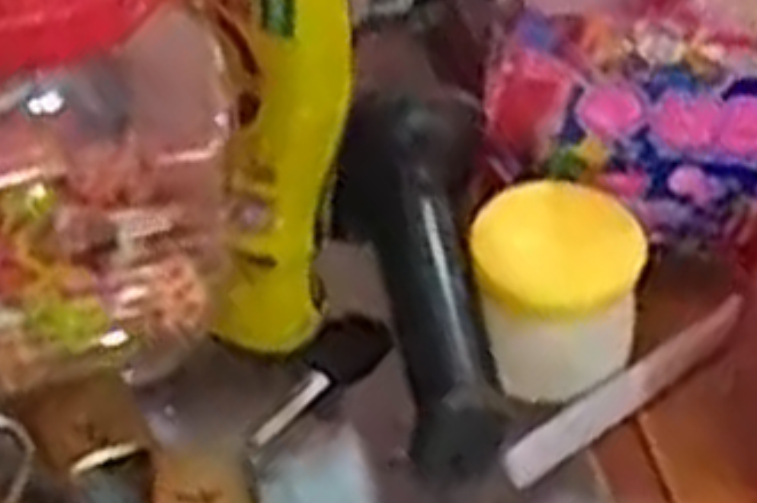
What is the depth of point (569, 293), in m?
0.614
